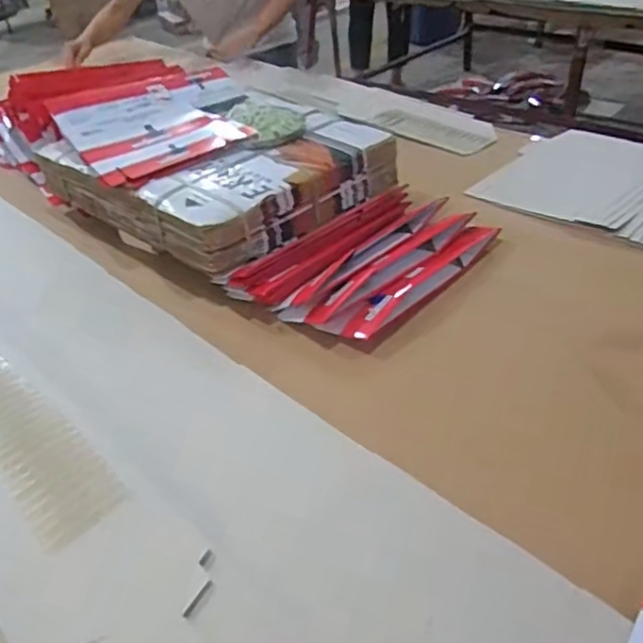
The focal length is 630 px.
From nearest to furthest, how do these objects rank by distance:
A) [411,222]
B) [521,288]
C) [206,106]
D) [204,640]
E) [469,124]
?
[204,640] → [521,288] → [411,222] → [206,106] → [469,124]

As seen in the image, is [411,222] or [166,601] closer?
[166,601]

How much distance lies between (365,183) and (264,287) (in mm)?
311

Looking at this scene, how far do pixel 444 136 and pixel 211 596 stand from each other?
105.1 cm

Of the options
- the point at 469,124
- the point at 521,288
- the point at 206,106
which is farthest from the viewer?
the point at 469,124

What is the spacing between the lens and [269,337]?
0.839 meters

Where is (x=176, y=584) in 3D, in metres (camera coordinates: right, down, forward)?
(-0.123, 0.223, 0.537)

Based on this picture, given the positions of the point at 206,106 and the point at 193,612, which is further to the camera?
the point at 206,106

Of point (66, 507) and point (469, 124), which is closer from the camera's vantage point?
point (66, 507)

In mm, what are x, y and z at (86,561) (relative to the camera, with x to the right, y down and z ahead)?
(-210, 214, 564)

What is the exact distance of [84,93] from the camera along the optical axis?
3.795 feet

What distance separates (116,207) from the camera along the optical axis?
3.349 ft

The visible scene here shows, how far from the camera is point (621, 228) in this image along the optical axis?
0.955 m

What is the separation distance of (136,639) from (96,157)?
0.751 m

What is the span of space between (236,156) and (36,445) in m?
0.547

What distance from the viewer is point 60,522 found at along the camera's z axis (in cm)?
60.0

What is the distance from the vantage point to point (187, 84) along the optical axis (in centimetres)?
117.8

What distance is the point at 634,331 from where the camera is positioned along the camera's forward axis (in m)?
0.789

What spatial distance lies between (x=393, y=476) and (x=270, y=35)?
5.570 feet

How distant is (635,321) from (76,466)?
683 mm

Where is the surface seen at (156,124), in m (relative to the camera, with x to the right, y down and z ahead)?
(-0.286, -0.340, 1.095)

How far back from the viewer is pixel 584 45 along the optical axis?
2132mm

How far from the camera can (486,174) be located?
117.4cm
